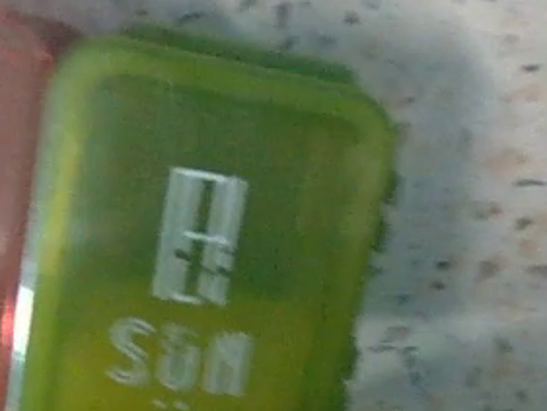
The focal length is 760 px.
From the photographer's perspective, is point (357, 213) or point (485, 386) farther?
point (485, 386)

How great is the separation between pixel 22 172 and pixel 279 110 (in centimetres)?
2.2

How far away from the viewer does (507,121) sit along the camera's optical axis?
0.291 feet

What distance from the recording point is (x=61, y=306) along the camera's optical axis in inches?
2.67

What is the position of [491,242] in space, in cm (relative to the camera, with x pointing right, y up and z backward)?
(2.7, -0.5, -9.2)

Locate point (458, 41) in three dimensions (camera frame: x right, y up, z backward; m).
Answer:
(0.021, 0.019, -0.087)

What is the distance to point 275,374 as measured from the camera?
7.0 centimetres

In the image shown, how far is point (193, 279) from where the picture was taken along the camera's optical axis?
6.7cm

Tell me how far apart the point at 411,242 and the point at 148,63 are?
0.139ft

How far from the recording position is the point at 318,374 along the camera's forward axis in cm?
7.0

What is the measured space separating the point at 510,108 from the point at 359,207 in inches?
1.30

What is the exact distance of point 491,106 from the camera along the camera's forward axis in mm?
88

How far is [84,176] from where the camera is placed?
0.065 meters

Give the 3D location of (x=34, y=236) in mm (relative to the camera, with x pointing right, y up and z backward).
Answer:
(-20, -3, -68)

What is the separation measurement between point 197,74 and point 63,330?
0.080 ft

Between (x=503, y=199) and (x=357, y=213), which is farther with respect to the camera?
(x=503, y=199)

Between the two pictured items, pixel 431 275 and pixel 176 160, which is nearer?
pixel 176 160

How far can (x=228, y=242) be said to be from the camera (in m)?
0.067

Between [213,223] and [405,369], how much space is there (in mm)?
42

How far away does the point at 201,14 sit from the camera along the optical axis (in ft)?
0.283
